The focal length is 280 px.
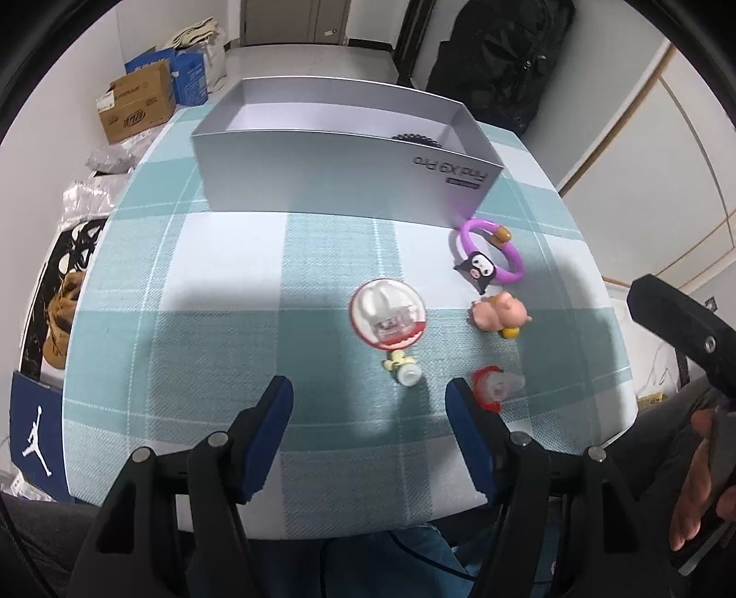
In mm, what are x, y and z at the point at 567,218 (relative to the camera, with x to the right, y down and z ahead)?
(214, -101, 235)

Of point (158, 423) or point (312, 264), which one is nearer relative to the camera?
point (158, 423)

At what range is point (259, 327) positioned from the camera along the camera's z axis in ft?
0.453

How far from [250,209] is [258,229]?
0.018m

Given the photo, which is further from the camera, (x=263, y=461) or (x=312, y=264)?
(x=312, y=264)

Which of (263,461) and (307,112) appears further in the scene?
(307,112)

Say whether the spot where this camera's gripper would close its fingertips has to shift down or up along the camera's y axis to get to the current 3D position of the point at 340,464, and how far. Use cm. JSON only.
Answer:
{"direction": "down", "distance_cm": 3.5}

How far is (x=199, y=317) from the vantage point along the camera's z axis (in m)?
0.133

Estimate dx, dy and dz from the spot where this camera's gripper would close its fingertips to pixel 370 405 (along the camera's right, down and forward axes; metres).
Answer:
(0.001, 0.010, 0.002)

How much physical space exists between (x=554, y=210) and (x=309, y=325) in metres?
0.267

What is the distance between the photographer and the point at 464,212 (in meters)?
0.176

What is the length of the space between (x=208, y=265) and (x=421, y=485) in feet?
0.547

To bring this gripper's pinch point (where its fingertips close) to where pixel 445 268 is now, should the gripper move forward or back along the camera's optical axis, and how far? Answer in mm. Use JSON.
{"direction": "forward", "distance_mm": 44}

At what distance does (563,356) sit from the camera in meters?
0.164

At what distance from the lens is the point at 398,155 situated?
0.135m

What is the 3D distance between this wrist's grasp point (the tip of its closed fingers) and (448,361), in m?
0.049

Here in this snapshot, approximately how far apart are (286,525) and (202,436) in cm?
5.8

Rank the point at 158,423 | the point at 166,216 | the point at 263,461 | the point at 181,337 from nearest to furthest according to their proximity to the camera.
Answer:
the point at 263,461 < the point at 158,423 < the point at 181,337 < the point at 166,216

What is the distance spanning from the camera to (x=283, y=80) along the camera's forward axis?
15.5 cm

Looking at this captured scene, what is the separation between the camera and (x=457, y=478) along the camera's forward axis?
12.2cm

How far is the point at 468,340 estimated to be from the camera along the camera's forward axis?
0.513 feet

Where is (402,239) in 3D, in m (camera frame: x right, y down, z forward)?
(0.023, -0.048, 0.179)

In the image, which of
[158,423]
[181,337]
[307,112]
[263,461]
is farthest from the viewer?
[307,112]

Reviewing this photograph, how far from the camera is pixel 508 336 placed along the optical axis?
157 mm

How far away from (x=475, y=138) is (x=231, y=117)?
0.178 meters

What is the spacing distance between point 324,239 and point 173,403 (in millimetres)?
128

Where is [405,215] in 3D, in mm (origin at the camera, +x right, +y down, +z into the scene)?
(25, -65, 179)
